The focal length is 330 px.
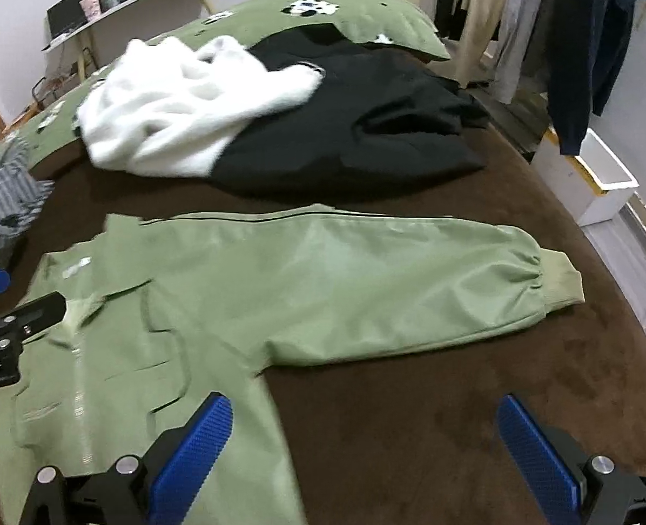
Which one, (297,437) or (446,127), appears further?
(446,127)

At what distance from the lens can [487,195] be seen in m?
0.403

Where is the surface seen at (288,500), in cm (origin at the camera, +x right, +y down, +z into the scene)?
(-3.7, 20.2, 23.1)

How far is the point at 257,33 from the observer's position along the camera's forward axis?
58.4 cm

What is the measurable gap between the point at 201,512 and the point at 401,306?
289mm

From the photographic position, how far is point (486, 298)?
301 millimetres

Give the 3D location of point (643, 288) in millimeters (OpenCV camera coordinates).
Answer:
(1105, 52, 747)

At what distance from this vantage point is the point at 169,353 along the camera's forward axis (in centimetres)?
33.2

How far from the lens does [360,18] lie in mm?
617

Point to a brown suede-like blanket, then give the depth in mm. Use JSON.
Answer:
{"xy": [419, 426], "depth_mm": 264}

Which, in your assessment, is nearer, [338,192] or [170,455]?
[170,455]

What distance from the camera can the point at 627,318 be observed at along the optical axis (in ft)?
0.916

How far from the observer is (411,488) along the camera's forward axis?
23.4cm

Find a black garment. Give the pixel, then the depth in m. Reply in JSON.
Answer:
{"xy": [365, 129], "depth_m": 0.402}

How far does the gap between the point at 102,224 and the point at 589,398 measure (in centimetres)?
73.5

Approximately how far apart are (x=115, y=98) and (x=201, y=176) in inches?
10.35

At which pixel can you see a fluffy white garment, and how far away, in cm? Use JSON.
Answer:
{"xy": [171, 108], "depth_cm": 44.2}

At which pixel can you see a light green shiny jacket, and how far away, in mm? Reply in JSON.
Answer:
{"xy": [236, 286], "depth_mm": 362}

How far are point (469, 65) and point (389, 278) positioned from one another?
1.250 metres

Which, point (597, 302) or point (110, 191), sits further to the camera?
point (110, 191)

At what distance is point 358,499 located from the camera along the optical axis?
23.5cm
